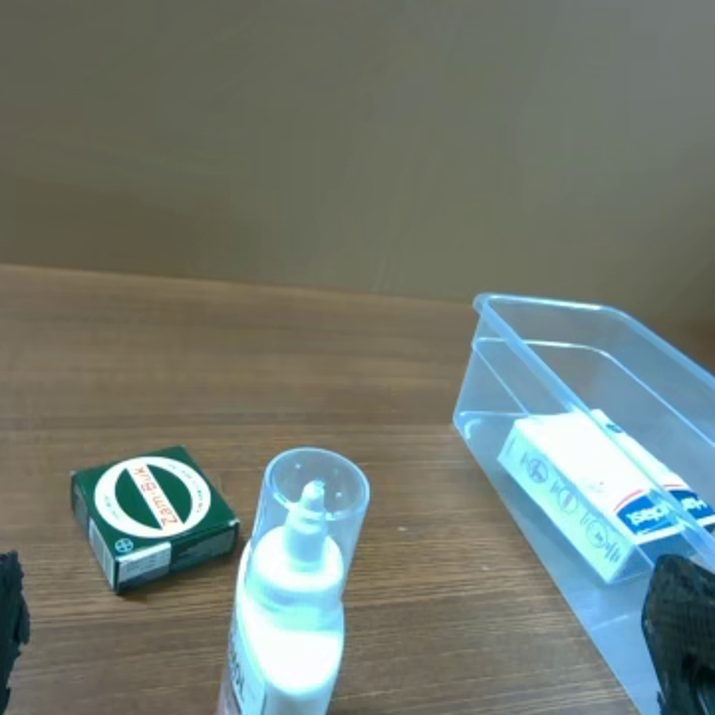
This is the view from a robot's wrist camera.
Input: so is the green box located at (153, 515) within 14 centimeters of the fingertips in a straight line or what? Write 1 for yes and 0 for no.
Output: 0
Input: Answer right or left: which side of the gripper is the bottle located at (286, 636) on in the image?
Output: Left.
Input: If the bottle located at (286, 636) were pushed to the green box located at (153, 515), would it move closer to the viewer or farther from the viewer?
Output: Farther.
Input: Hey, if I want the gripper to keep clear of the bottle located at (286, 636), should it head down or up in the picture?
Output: Up.
